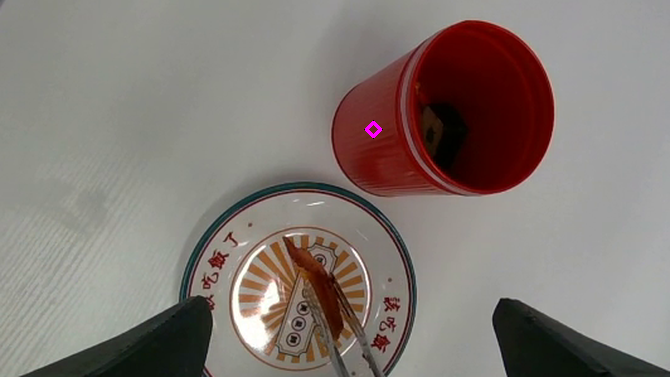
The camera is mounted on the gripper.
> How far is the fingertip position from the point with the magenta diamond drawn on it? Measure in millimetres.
~216 millimetres
